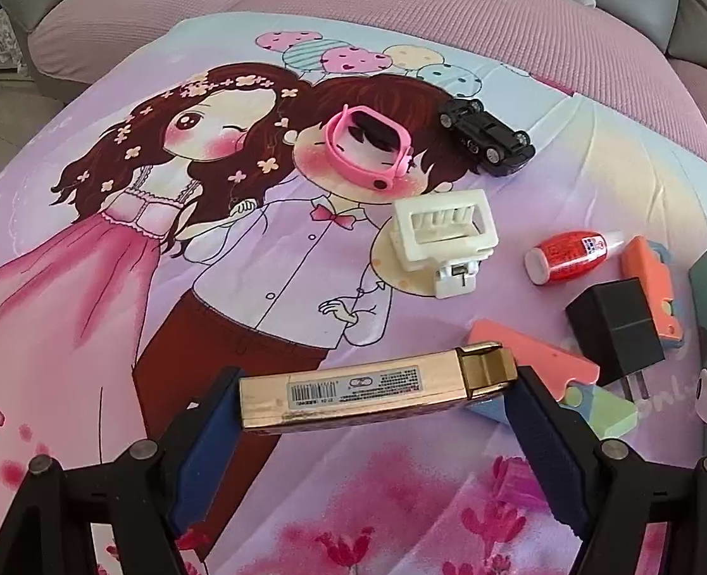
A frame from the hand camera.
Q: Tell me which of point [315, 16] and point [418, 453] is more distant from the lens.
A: point [315, 16]
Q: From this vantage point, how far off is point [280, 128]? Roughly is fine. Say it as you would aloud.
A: twenty-five centimetres
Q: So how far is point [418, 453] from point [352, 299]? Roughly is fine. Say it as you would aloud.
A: eight centimetres
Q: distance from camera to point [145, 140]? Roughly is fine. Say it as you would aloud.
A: twenty-four centimetres
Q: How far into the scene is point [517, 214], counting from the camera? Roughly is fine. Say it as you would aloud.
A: twenty-two centimetres
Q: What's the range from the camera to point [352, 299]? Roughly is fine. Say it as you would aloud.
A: nineteen centimetres
